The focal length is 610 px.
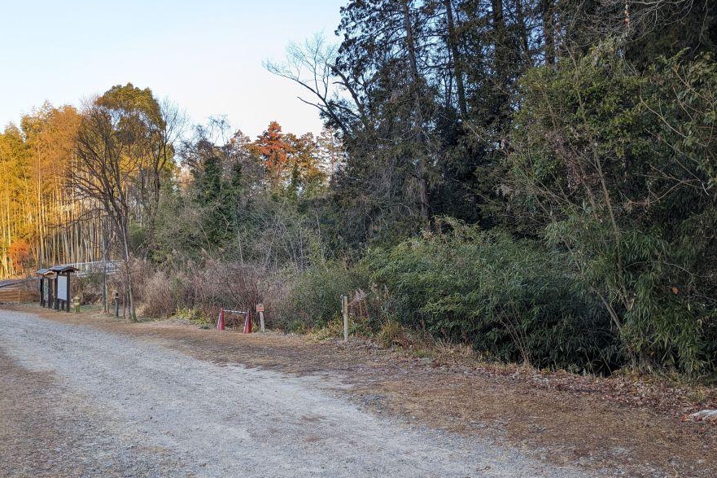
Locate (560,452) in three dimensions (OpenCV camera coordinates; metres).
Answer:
(1.68, 1.78, 5.09)

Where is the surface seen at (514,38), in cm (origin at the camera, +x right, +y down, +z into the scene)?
(492, -630, 1908)

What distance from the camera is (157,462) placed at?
5229 millimetres

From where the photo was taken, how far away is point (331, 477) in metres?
4.71

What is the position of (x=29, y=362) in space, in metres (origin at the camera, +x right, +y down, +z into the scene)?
(-6.24, 2.35, 11.56)

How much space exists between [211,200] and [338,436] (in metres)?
20.5

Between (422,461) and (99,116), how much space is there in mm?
22980

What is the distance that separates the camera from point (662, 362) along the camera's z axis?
7969 millimetres

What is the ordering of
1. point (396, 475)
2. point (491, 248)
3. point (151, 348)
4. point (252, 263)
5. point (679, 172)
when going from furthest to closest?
1. point (252, 263)
2. point (151, 348)
3. point (491, 248)
4. point (679, 172)
5. point (396, 475)

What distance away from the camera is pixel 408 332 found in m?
11.7

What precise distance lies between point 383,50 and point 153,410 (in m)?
18.2

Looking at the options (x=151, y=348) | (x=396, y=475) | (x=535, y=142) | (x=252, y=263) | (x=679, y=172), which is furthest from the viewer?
(x=252, y=263)

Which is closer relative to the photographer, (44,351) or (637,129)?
(637,129)

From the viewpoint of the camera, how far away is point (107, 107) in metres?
30.1

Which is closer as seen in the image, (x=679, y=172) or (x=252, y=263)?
(x=679, y=172)

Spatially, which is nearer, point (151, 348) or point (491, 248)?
point (491, 248)

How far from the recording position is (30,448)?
228 inches

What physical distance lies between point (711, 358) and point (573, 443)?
10.9ft

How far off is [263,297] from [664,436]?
1251 cm

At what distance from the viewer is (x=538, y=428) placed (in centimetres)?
579

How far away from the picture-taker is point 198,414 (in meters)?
6.88

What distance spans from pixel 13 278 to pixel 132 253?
86.0 ft

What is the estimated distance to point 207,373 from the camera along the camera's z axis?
9607 millimetres
